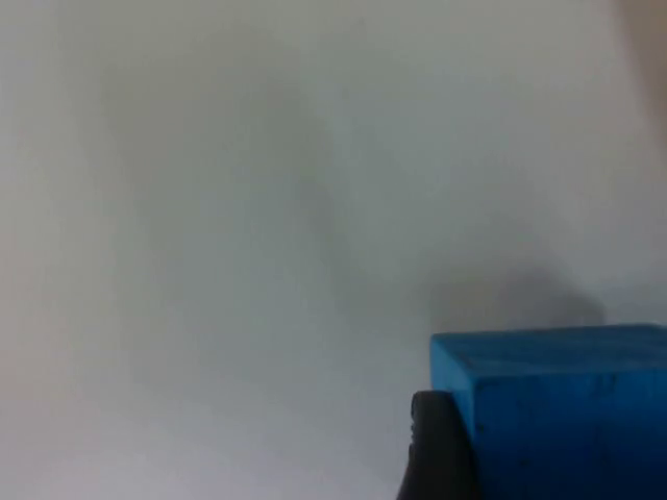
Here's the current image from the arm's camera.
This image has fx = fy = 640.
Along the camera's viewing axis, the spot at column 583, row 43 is 0.152 meters out.
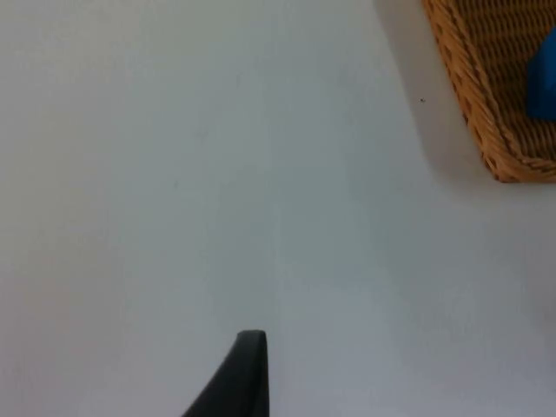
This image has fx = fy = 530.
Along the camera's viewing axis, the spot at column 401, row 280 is 0.383 meters out.
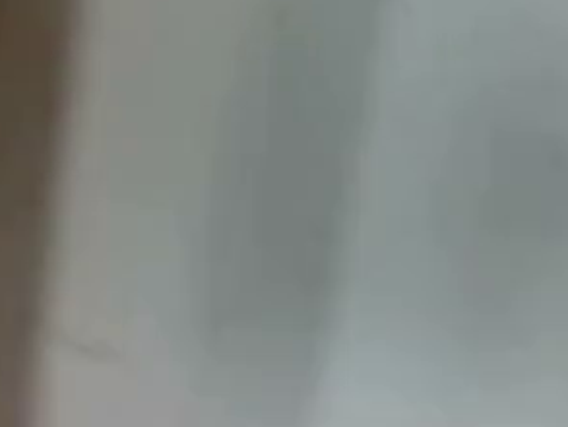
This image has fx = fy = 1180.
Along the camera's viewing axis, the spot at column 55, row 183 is 0.210 meters out.
